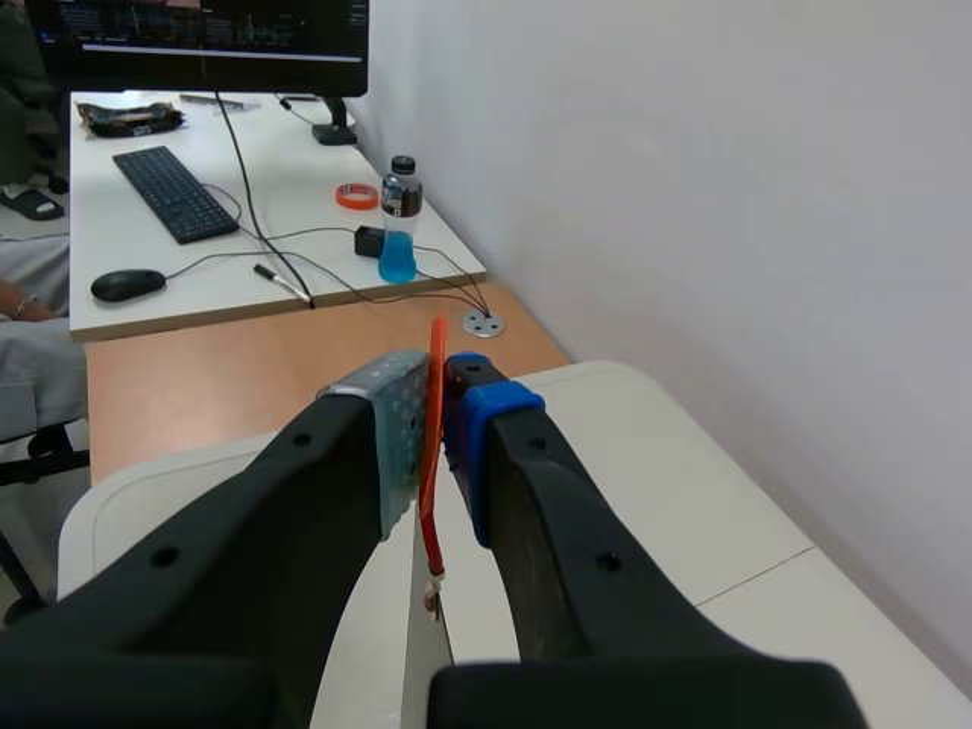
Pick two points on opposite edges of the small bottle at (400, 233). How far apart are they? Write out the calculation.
Actual span ≈ 22.2 cm
Endpoints: (398, 283), (404, 157)
Span in the image = √((404 - 398)² + (283 - 157)²) = 126 px
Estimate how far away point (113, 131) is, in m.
1.33
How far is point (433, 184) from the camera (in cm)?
132.1
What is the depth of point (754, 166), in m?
0.63
